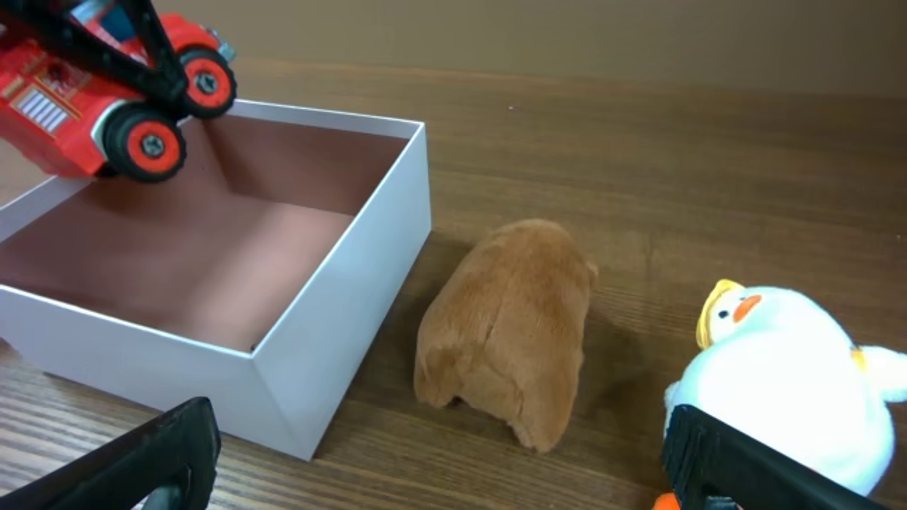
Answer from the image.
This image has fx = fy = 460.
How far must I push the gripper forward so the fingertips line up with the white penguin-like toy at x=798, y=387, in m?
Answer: Estimated 0.063 m.
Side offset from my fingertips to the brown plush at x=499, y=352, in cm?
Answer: Roughly 2.1 cm right for the brown plush at x=499, y=352.
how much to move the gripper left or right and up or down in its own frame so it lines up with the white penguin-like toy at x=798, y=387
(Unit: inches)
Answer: The sideways and vertical offset from the gripper's axis to the white penguin-like toy at x=798, y=387 is 5.1 in right and 1.8 in down.
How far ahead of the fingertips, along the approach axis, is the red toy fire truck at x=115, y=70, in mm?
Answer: 124 mm ahead.
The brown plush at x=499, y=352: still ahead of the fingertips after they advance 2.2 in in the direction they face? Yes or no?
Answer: yes
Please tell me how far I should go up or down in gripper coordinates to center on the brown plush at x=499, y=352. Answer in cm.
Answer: The up/down move of the end effector in its own frame that lines it up with the brown plush at x=499, y=352 is 4.8 cm down.
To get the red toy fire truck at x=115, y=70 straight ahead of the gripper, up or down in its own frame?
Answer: To aim directly at the red toy fire truck at x=115, y=70, the end effector must shift, in its own frame, up.
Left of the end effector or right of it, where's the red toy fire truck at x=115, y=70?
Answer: Should be left.
